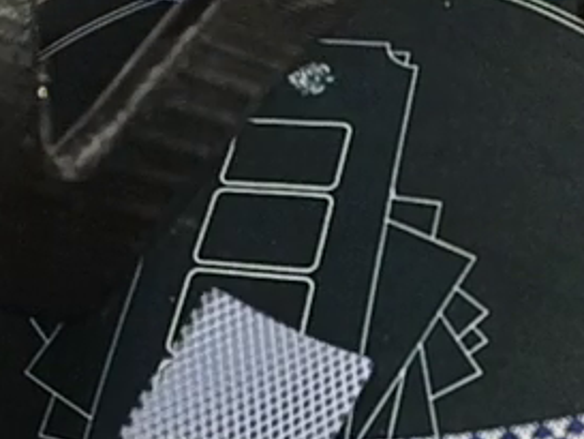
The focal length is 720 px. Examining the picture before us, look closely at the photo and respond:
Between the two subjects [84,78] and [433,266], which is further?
[84,78]

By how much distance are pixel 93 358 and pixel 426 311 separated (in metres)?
0.115

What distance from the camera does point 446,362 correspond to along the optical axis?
0.705 feet

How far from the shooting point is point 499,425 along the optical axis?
0.200 meters

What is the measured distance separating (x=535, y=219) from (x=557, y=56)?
8.8 cm

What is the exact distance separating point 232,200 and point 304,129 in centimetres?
4.2

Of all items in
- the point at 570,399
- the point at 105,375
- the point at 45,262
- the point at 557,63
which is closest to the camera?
the point at 45,262

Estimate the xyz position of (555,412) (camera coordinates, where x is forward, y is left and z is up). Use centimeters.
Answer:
(19.9, -7.8, -5.7)

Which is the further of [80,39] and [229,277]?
[80,39]

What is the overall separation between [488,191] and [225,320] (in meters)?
0.103

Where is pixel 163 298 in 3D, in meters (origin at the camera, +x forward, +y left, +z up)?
(0.250, 0.045, -0.027)

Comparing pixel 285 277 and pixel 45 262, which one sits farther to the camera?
pixel 285 277

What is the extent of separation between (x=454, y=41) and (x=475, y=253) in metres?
0.110

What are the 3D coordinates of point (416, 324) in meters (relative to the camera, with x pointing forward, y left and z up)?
(0.225, -0.039, -0.033)

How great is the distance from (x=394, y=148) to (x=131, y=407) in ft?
0.437

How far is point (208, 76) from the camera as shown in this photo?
0.221ft

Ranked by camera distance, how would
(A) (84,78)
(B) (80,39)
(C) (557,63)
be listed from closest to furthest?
(C) (557,63) < (A) (84,78) < (B) (80,39)

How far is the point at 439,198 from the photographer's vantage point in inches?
9.96

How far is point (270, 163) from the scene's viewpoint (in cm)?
27.7

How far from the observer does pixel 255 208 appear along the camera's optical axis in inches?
10.44

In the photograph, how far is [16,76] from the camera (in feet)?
0.200

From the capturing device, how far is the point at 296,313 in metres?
0.236

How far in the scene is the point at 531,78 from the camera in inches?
11.06
